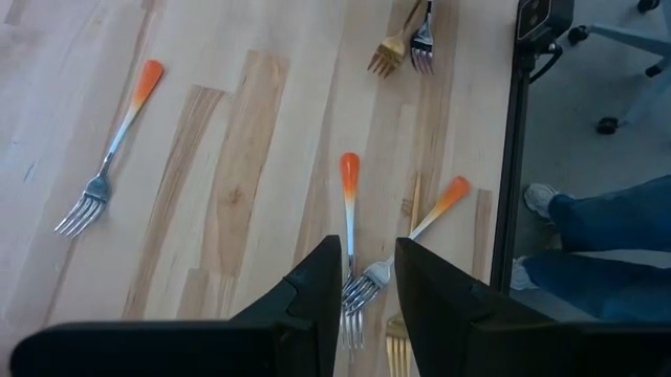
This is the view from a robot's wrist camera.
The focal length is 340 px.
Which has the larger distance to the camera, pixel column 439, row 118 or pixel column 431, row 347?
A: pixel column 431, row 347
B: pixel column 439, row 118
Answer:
B
